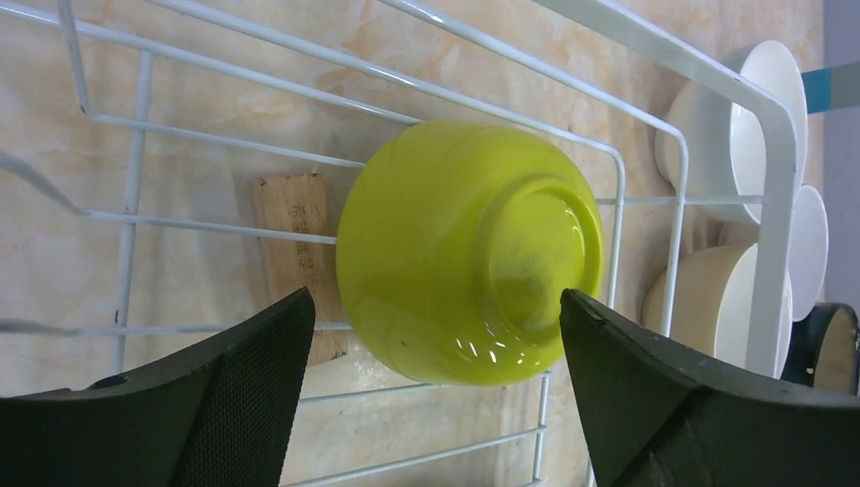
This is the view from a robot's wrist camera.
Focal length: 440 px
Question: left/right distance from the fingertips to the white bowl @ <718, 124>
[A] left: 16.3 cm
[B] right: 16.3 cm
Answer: B

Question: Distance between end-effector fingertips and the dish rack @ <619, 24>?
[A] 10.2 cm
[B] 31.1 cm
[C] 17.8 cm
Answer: A

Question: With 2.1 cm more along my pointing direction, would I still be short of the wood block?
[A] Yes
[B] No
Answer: A

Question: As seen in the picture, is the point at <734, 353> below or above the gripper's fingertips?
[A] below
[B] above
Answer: A

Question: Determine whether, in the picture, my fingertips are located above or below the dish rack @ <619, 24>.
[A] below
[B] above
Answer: A

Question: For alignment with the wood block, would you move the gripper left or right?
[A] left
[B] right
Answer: A

